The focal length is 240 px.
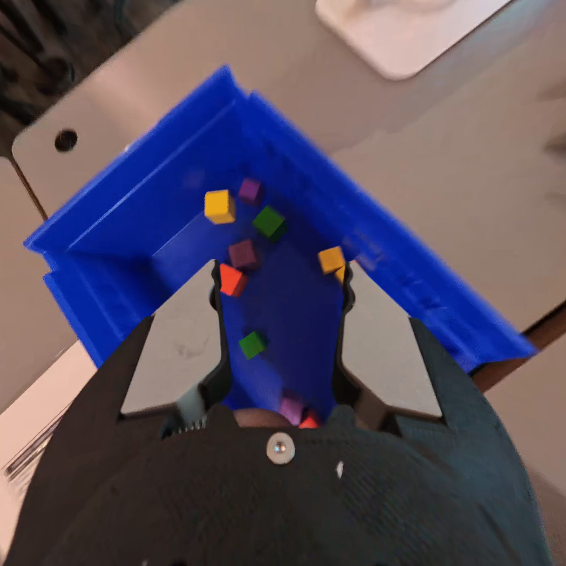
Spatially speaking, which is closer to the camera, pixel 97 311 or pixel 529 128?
pixel 97 311

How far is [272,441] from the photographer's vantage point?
5.1 cm

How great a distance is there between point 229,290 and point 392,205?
7.54 inches

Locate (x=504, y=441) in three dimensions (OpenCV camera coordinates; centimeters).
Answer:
(5.1, 3.6, 5.5)

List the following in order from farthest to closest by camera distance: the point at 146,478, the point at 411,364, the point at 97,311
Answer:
the point at 97,311, the point at 411,364, the point at 146,478

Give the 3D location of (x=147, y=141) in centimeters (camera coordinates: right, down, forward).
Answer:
(-10.6, -11.0, 18.6)

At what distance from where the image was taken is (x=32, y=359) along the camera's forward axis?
28.4 centimetres

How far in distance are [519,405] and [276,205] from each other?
0.298 m

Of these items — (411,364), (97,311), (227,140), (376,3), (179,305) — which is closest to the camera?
(411,364)

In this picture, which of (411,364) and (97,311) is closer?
(411,364)

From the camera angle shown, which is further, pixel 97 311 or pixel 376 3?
pixel 376 3

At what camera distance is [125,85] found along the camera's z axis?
0.323 meters

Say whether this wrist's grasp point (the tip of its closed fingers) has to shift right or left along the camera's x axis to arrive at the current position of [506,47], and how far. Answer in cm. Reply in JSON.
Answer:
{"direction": "right", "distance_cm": 24.3}

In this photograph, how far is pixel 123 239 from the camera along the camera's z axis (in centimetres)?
23.7

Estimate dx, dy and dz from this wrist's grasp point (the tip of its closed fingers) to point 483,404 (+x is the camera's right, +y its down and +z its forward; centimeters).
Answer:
(5.3, 4.6, -9.1)

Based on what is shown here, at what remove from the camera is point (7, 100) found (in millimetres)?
1253

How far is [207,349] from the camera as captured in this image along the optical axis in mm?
76

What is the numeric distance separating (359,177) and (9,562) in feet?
0.994

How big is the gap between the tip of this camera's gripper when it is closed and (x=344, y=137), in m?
0.203

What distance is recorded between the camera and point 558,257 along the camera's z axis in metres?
0.222

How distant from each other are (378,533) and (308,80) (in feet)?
1.238

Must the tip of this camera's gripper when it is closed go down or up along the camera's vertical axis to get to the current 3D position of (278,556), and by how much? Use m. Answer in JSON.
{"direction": "down", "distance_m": 0.058}

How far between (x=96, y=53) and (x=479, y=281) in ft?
7.044

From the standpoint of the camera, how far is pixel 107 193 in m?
0.195

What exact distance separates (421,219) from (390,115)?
0.125m

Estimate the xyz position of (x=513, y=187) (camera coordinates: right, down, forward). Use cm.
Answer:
(23.0, -9.6, 23.6)

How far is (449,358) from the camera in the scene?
74mm
